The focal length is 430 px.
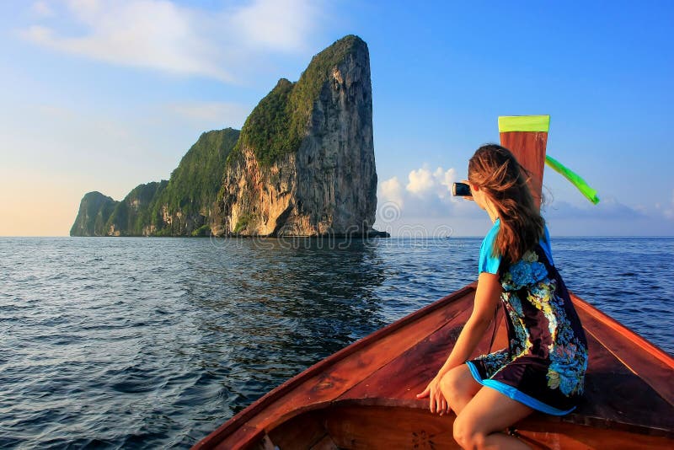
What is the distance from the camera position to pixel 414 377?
9.49 feet

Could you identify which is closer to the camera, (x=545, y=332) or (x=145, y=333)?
(x=545, y=332)

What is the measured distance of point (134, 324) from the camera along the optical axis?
9.80 metres

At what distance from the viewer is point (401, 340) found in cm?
379

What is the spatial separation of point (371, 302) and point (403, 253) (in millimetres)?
26908

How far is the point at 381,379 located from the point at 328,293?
10.6m

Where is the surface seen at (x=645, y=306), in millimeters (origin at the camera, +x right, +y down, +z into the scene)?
(8450, 2225, 11688)

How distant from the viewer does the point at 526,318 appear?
2174mm

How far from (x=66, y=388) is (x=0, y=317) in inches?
272

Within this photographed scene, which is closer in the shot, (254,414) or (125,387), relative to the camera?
(254,414)

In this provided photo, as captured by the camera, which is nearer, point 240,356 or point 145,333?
point 240,356

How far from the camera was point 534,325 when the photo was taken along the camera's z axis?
7.04 feet

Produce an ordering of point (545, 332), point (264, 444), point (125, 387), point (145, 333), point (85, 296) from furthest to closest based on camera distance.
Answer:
point (85, 296) > point (145, 333) > point (125, 387) > point (264, 444) > point (545, 332)

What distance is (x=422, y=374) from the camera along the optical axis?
9.58 feet

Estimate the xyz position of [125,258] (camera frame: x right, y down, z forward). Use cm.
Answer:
(-1724, 271, 3475)

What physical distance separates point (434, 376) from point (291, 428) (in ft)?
3.28

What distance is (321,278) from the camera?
1734 centimetres

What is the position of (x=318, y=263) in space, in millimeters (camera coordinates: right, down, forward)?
(-1092, 2207, 24594)

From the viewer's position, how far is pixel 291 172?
78000 millimetres

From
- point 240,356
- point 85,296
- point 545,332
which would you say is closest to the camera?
point 545,332

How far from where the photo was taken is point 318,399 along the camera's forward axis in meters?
2.78

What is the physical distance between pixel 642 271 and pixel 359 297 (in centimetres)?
1761

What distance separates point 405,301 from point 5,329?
9786 mm
